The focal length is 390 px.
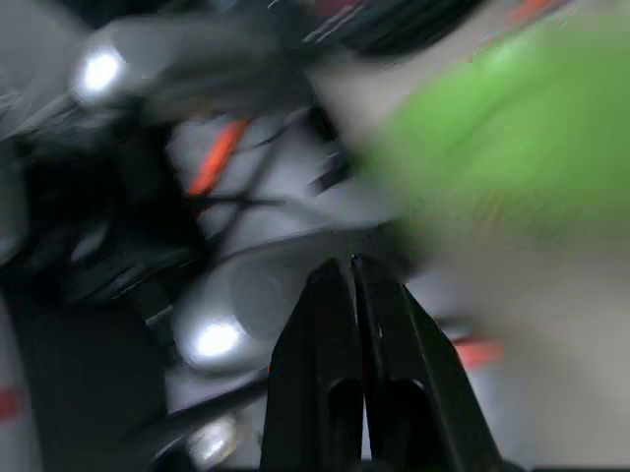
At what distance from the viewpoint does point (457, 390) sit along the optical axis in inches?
2.38

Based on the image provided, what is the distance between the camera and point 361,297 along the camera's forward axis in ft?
0.266

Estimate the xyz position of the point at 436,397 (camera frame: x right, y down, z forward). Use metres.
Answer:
(0.019, 0.025, 0.059)

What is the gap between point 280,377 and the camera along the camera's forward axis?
0.063 metres

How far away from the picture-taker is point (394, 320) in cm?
7.1

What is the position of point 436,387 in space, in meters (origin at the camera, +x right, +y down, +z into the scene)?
(0.020, 0.024, 0.060)

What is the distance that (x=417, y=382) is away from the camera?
6.0cm

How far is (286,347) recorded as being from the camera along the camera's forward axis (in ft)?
0.224

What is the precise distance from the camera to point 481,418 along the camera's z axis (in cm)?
5.8

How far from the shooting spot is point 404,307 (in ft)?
0.244

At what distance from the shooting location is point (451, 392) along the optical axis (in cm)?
6.0

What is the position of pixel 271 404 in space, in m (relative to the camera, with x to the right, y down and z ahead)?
(-0.006, 0.026, 0.059)
